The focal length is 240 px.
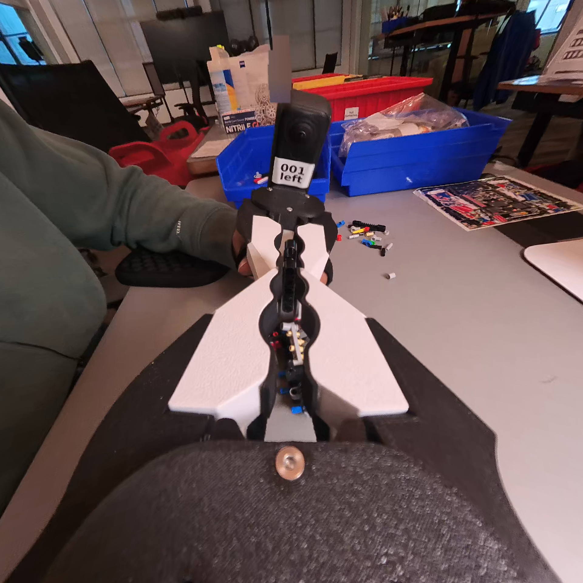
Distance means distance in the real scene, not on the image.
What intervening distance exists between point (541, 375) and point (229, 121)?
1109 mm

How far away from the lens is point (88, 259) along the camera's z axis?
53.6cm

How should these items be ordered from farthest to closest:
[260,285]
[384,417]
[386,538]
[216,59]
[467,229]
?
1. [216,59]
2. [467,229]
3. [260,285]
4. [384,417]
5. [386,538]

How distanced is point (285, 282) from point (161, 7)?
766.8 centimetres

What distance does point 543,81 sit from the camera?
1.434 metres

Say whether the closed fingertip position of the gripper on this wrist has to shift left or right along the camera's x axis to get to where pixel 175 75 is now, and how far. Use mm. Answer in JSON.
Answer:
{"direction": "left", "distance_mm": 2204}

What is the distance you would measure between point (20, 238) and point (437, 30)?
362.1cm

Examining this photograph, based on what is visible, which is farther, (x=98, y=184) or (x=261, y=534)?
(x=98, y=184)

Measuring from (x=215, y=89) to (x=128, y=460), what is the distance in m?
1.258

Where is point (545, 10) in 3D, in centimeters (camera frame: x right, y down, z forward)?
(394.9, -437.5, 380.8)

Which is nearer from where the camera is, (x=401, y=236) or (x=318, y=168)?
(x=401, y=236)

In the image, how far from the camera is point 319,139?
21.2 centimetres

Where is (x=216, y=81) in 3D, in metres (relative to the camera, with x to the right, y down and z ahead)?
(-0.289, -0.810, 0.945)

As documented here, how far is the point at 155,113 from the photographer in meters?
4.617

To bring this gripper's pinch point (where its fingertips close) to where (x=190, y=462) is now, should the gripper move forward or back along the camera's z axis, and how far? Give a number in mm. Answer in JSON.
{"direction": "back", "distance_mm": 103}

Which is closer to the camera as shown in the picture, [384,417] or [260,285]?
[384,417]

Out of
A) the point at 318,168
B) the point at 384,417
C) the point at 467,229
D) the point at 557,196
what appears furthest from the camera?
the point at 318,168

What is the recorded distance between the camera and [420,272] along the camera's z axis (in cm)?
32.0

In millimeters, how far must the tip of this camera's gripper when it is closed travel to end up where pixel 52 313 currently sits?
258

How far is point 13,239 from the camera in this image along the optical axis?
0.231 m

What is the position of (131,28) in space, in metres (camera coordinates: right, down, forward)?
(-3.159, -5.208, 4.842)

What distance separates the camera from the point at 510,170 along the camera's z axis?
521 mm

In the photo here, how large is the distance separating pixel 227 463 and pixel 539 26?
22.689ft

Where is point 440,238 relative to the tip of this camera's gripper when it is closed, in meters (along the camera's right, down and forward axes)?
(0.225, -0.065, 0.216)

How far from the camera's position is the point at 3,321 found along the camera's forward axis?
0.208 m

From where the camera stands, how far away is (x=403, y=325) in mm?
261

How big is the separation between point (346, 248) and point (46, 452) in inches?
15.49
